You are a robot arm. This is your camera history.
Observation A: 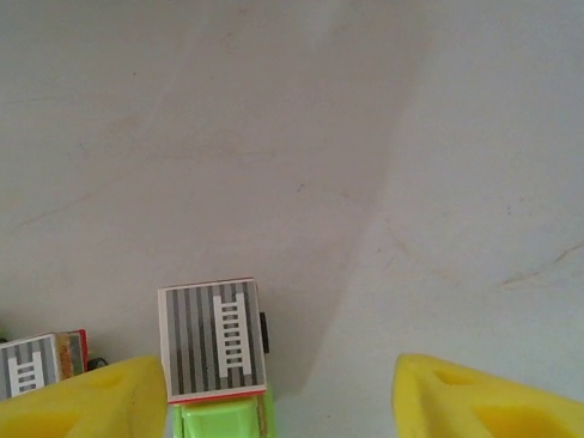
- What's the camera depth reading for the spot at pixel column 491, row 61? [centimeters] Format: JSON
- {"answer_cm": 18.9}
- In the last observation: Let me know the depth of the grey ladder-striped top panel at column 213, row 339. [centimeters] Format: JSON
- {"answer_cm": 11.9}
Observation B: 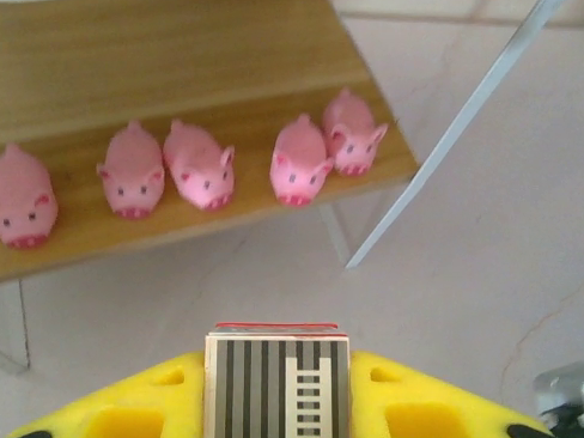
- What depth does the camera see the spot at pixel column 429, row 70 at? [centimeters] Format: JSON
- {"answer_cm": 57.4}
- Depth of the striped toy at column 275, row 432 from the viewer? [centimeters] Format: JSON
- {"answer_cm": 8.0}
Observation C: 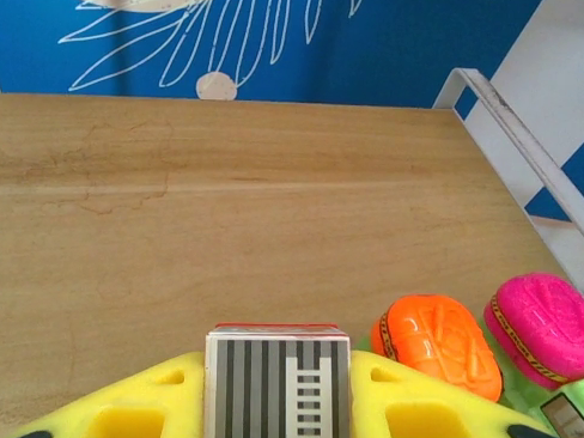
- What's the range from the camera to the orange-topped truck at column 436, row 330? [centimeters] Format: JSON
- {"answer_cm": 11.3}
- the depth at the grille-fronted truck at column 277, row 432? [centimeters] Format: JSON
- {"answer_cm": 8.3}
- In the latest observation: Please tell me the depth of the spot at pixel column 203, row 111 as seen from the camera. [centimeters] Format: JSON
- {"answer_cm": 19.9}
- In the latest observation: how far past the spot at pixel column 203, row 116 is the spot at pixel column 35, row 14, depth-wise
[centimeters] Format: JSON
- {"answer_cm": 15.2}
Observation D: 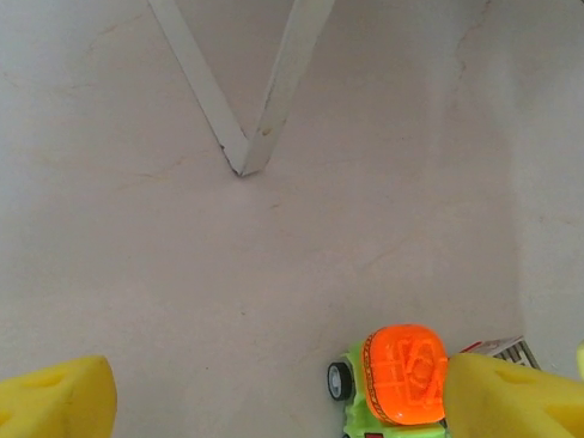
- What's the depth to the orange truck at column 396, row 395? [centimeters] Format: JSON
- {"answer_cm": 14.2}
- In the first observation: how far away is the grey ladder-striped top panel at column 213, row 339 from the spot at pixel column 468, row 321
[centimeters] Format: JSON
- {"answer_cm": 9.0}
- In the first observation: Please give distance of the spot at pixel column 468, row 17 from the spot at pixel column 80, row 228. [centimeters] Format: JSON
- {"answer_cm": 17.3}
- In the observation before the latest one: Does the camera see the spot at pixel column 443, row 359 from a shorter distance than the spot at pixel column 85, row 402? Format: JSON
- {"answer": false}
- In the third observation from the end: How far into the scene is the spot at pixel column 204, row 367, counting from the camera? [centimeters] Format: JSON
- {"answer_cm": 8.3}
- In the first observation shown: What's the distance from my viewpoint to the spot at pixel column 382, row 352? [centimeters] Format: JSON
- {"answer_cm": 15.7}
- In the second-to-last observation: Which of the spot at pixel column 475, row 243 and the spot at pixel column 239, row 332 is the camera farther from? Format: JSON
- {"answer": "spot at pixel column 475, row 243"}
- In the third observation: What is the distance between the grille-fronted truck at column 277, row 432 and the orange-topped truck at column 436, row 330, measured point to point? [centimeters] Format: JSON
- {"answer_cm": 4.8}
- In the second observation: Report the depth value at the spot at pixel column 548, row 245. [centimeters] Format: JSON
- {"answer_cm": 48.7}
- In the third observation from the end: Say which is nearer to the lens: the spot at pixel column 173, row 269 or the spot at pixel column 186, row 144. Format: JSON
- {"answer": "spot at pixel column 186, row 144"}
